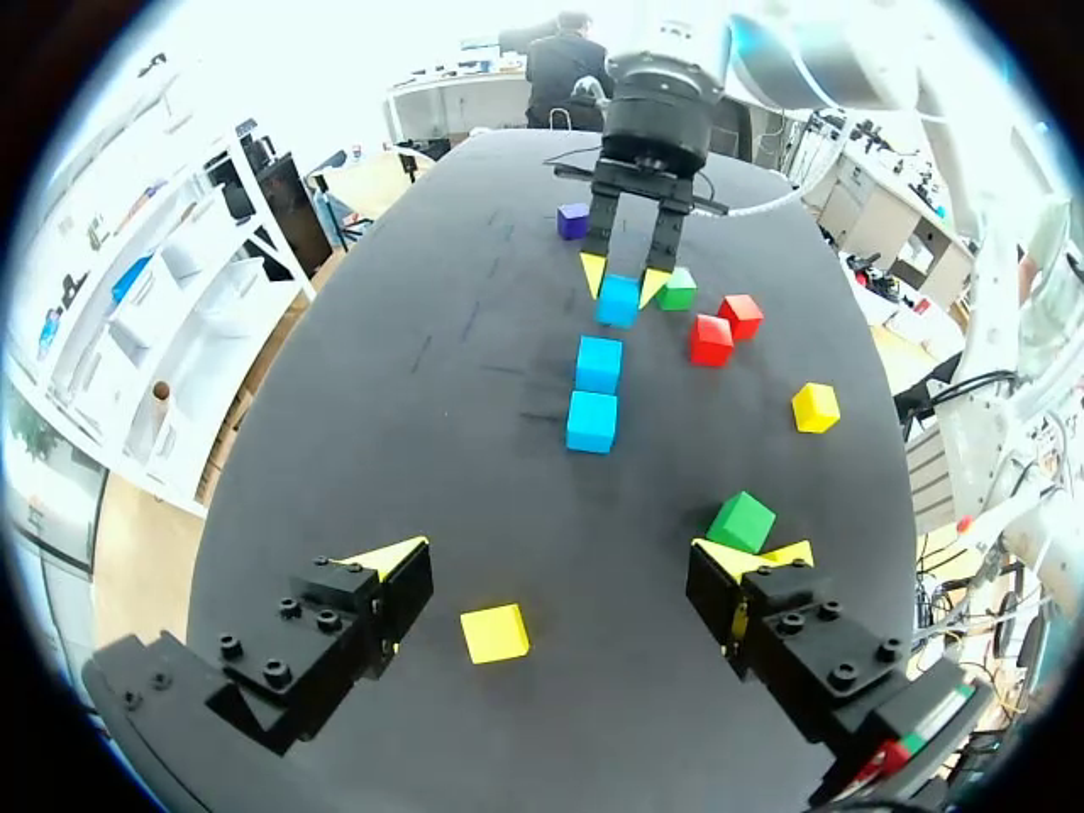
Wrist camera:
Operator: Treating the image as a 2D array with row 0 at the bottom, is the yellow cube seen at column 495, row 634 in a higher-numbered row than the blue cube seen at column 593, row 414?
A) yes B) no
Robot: B) no
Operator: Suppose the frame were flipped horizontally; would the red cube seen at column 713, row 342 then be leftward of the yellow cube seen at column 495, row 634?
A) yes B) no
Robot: A) yes
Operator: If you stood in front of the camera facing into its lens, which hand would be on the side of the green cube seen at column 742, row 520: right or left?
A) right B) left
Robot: B) left
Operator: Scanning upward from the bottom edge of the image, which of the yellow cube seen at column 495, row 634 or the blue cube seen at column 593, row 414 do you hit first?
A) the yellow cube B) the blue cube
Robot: A) the yellow cube
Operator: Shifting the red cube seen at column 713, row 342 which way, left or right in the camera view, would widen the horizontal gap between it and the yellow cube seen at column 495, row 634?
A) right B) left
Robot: A) right
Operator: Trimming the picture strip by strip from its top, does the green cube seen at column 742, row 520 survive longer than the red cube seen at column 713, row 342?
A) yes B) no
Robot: A) yes
